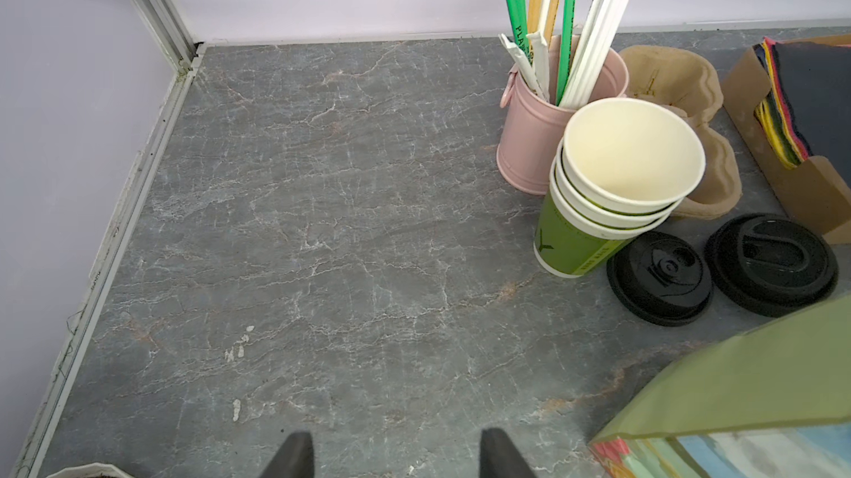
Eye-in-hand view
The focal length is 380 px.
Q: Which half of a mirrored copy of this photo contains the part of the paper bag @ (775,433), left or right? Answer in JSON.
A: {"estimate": "left"}
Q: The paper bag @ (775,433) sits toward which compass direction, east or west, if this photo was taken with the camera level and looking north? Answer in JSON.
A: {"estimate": "east"}
